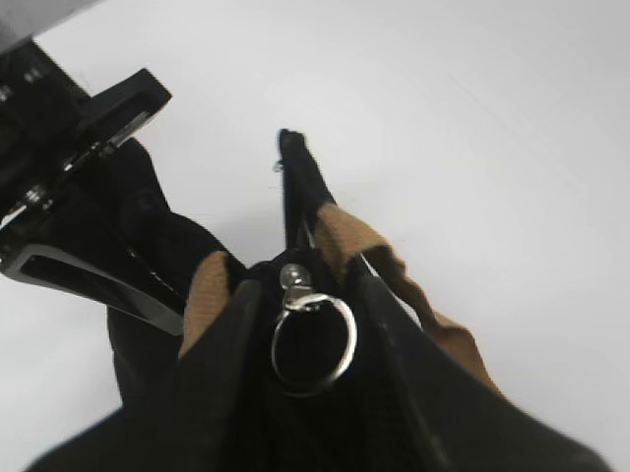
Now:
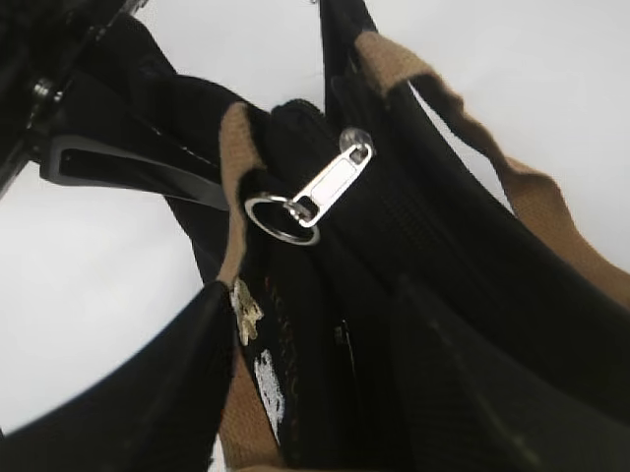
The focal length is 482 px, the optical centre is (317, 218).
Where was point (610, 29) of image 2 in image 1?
[525, 201]
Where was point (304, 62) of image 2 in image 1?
[265, 179]
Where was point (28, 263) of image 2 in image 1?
out of view
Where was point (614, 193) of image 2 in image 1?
[520, 344]
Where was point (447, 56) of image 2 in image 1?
[391, 197]
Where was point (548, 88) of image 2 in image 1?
[472, 241]
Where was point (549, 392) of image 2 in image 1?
on the gripper
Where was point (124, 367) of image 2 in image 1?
on the gripper
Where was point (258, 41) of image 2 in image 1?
[226, 152]
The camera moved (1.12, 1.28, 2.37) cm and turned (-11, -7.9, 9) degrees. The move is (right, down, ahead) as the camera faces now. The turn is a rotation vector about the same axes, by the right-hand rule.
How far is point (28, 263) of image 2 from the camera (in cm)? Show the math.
Match in image 1: out of view, so can't triangulate
Depth ≈ 34.8 cm
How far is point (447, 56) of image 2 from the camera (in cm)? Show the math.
Match in image 1: (391, 197)
Lens distortion: small
With the camera's turn undone = (391, 197) rotated by (11, 7.9, -9) degrees = (452, 83)
Shift in y = 83 - 56 = 27 px
Pixels from centre = 83 - 218 = -135 px
Depth = (focal length * move down - pixels from centre * move ahead) / shift = (482 * 1.28 - (-135) * 2.37) / 27 = (616.96 - (-319.95)) / 27 = 936.91 / 27 = 34.7 cm
